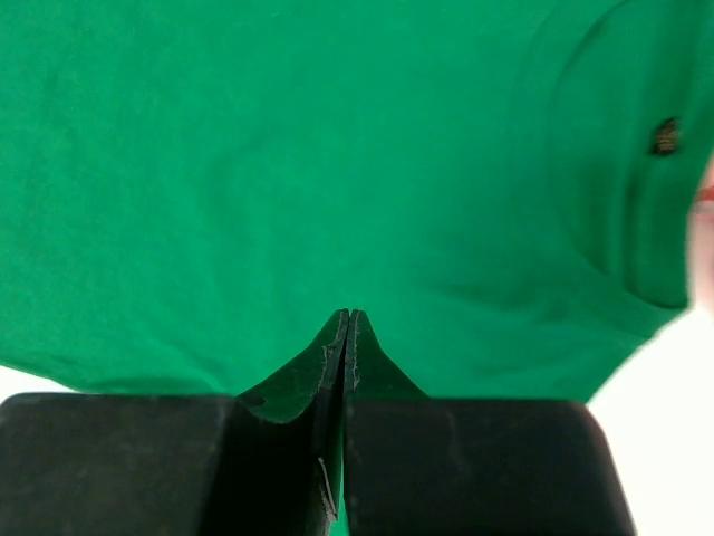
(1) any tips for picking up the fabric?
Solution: Pinch a fold or an edge gently between the fingertips and lift slowly so it doesn't slip or snag.
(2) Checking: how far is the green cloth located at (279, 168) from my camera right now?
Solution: 21.2 centimetres
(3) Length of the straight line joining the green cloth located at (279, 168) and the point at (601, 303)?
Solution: 17.7 centimetres
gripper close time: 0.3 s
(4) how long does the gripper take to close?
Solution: The gripper takes 0.3 s to close.
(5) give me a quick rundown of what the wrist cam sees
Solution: A green piece of fabric, possibly a garment, fills most of the view and lies over a white surface. Two dark gripper fingers come in from the bottom with their tips together. At the right edge there's a small dark button-like spot on the fabric and a blurry pinkish shape beside it.
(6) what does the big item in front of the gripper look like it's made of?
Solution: Soft woven or knit fabric
